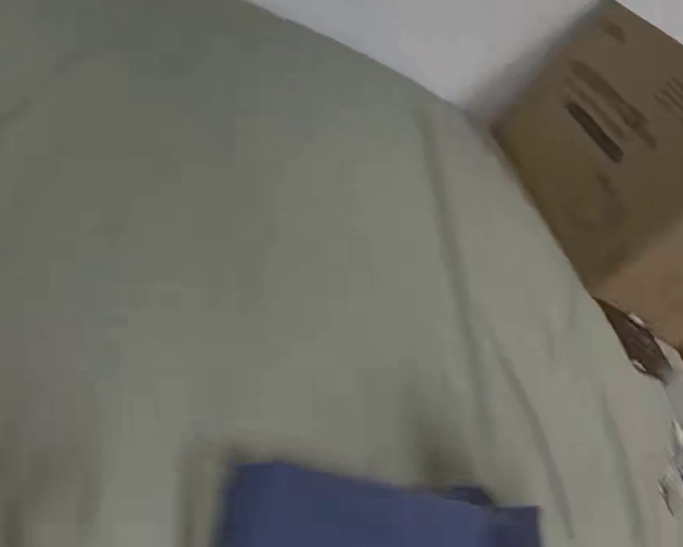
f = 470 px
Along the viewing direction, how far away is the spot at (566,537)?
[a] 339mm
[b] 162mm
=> a
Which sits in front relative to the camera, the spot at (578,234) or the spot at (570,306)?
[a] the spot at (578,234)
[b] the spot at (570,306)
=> b
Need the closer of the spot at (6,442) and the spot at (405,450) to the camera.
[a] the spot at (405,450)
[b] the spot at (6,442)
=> b
